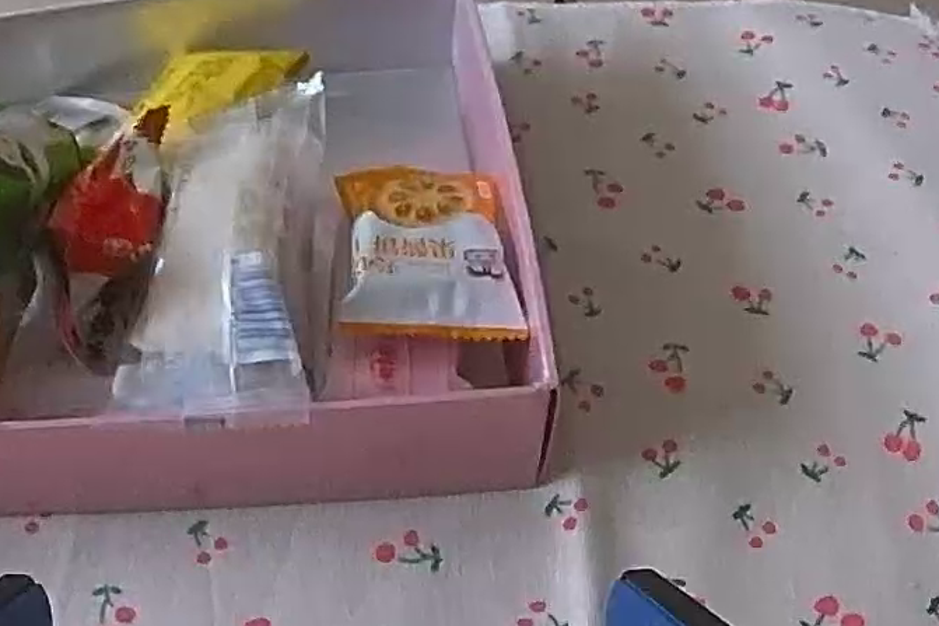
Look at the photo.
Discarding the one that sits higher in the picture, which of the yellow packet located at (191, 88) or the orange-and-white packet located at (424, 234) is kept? the orange-and-white packet
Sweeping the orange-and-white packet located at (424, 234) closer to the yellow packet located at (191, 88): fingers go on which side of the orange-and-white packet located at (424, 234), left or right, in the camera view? right
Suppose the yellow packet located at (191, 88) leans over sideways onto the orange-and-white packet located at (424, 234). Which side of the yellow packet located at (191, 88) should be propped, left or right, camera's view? right
